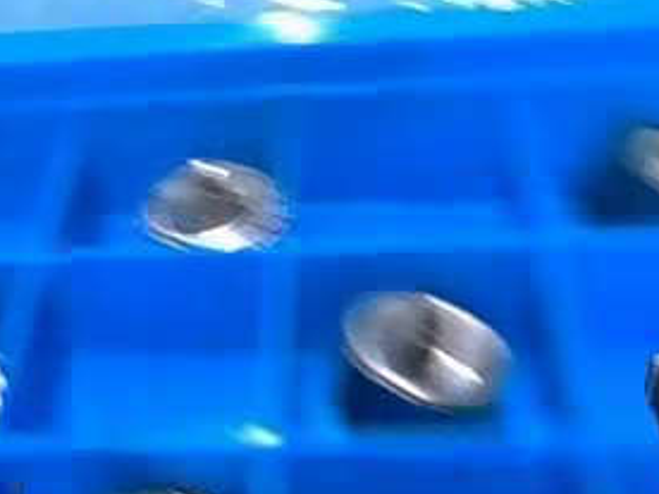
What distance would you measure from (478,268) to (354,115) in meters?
0.05

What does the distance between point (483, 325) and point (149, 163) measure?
0.09m

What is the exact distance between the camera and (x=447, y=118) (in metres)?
0.21

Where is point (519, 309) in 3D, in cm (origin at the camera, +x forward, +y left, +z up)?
(19.2, -3.7, -1.2)

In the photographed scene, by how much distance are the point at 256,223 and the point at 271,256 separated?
1.9 cm

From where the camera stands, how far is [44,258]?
0.620 feet

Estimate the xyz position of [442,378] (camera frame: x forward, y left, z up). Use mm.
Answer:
(181, -21, -25)

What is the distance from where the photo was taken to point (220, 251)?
0.19 meters

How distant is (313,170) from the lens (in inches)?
8.62

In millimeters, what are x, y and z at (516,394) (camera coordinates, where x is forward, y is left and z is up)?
(184, -35, -28)

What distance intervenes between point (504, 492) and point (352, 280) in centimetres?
5.1

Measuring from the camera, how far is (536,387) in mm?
186

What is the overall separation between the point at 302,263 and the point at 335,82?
0.04m

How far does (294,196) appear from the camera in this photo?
8.66 inches

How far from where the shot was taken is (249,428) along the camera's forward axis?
0.612 ft

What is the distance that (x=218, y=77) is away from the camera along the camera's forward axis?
208 millimetres

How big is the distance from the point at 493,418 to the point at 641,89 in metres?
0.08

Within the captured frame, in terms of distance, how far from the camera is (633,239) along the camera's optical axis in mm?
190
